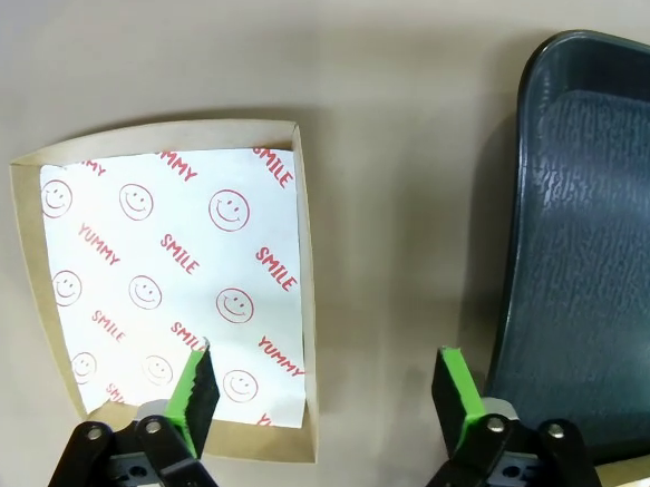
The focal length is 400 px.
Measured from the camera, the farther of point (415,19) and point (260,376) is point (260,376).
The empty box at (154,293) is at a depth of 0.18m.
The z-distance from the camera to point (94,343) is 0.18m.
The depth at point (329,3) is 0.14m.
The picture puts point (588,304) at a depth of 0.15m.
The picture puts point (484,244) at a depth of 0.16m.
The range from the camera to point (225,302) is 0.17m.
